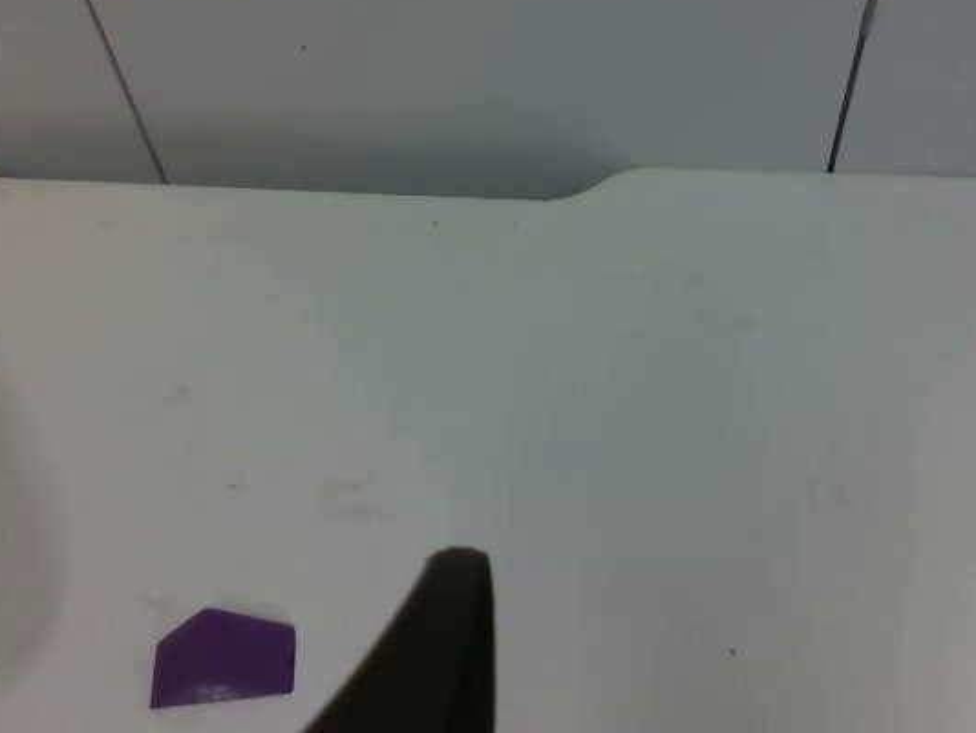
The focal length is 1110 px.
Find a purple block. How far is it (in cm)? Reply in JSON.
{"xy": [223, 655], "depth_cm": 47.2}
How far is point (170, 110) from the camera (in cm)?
65.8
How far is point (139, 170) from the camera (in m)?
0.703
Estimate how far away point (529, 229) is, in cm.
63.4
